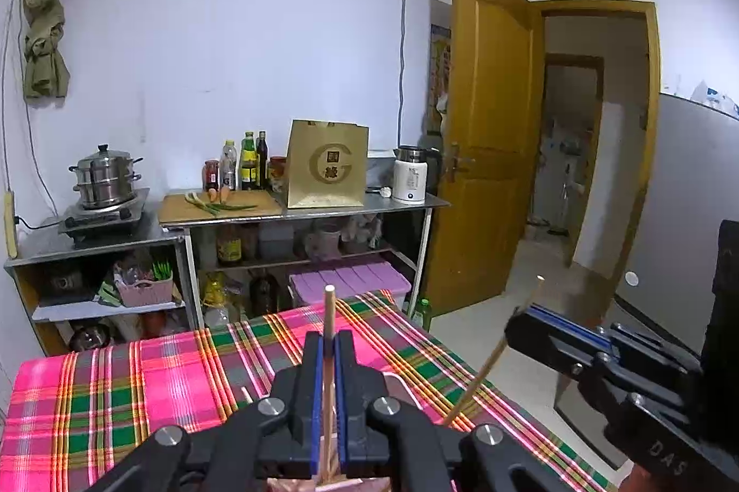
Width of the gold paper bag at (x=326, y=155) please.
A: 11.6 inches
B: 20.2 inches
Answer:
A
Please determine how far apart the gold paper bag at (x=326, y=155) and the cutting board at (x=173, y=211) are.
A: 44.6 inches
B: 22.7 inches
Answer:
B
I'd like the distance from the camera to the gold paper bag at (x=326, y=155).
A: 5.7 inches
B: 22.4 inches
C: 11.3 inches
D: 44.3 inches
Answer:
D
